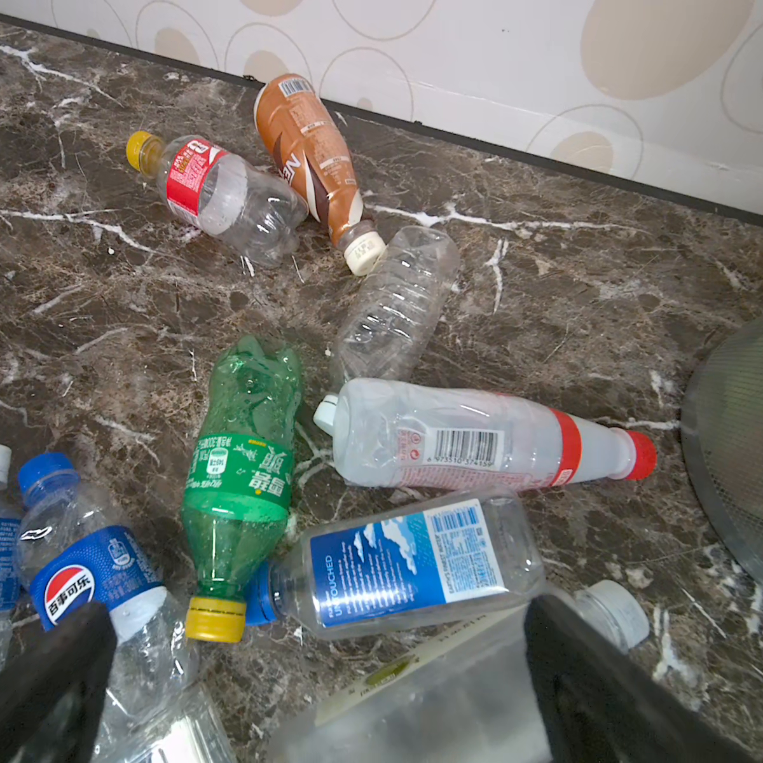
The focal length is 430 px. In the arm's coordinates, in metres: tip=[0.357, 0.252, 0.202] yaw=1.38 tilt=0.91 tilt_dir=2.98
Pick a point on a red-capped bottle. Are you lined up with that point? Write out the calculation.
Red-capped bottle: at (470, 436)
Where the gripper would land if lowered vertically: (322, 605)
Error right in the picture ≈ 0.083 m
Error up in the picture ≈ 0.079 m
Picture right, in the arm's axes = (cos(yaw), sin(yaw)) = (cos(1.38), sin(1.38)) = (0.190, 0.982)
Picture up, in the arm's axes = (-sin(yaw), cos(yaw)) = (-0.982, 0.190)
Move = error right × picture right + error up × picture up = 0.083 × (0.190, 0.982) + 0.079 × (-0.982, 0.190) = (-0.062, 0.097) m
New position = tip + move = (0.357, 0.252) + (-0.062, 0.097) = (0.295, 0.349) m
Length of the move = √((-0.062)² + 0.097²) = 0.115 m
Lined up (within 0.02 m)? 0.115 ≥ 0.02, so no
